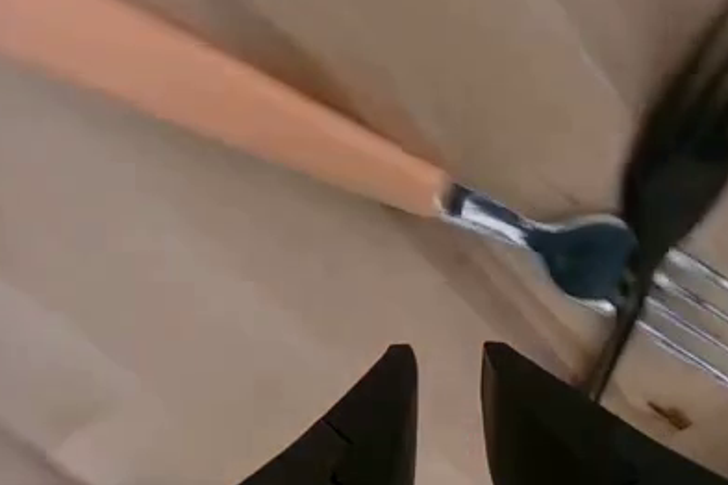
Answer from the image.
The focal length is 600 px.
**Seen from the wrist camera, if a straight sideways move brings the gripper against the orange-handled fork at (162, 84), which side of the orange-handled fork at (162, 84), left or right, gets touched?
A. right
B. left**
A

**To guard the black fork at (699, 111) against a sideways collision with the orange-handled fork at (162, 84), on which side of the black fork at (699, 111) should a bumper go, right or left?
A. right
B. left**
B

